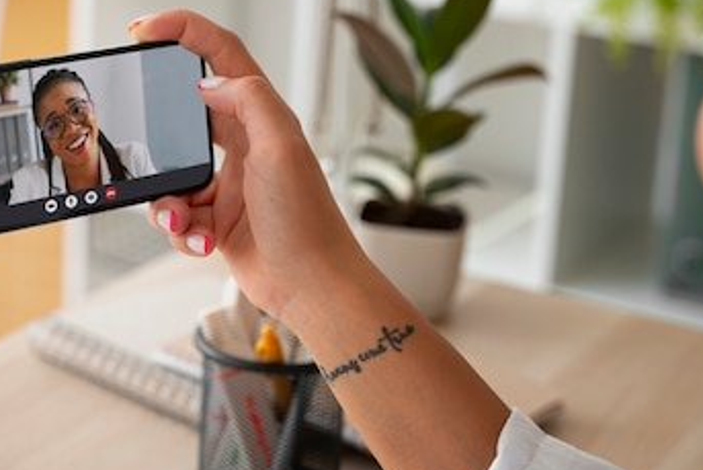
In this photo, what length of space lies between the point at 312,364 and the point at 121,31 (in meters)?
1.52

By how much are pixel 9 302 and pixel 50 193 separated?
1848 mm

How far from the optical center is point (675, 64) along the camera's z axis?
8.34ft

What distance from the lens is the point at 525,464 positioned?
1.07m

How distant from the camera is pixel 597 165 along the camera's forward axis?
2.45m

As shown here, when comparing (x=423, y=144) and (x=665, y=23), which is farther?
(x=665, y=23)

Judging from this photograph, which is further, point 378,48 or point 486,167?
point 486,167

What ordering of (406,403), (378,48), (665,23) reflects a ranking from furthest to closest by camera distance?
1. (665,23)
2. (378,48)
3. (406,403)

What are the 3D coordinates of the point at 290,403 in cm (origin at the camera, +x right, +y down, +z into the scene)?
(-4, 12, 127)

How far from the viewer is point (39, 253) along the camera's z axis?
113 inches

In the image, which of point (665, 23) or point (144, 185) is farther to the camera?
point (665, 23)

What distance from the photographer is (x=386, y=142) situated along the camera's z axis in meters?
2.72

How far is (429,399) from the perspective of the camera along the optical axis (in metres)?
1.10

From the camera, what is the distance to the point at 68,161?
113 cm

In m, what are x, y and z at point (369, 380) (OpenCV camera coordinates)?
(0.01, 0.09, 1.10)

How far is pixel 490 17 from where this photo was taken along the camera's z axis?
2637 millimetres

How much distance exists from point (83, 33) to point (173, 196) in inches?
58.5

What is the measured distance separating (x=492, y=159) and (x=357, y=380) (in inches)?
70.6

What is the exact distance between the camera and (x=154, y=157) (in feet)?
3.87

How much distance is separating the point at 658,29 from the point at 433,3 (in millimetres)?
345

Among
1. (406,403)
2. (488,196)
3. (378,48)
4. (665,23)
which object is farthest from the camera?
(488,196)

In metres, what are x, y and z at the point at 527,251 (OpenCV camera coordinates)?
(0.25, 0.02, 2.54)

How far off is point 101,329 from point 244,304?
8.5 inches
